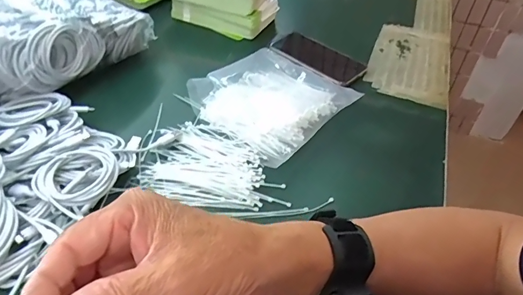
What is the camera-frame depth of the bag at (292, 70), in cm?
58.0
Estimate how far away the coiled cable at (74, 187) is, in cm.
41.8
